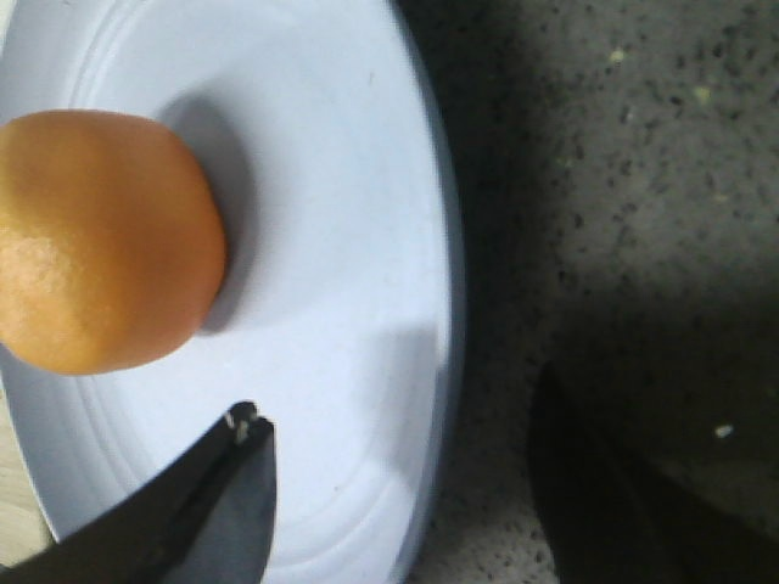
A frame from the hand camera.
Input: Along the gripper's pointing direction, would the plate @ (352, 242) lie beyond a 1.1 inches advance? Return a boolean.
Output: true
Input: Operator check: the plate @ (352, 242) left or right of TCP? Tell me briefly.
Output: Compared with the jaws, the plate @ (352, 242) is off to the left.
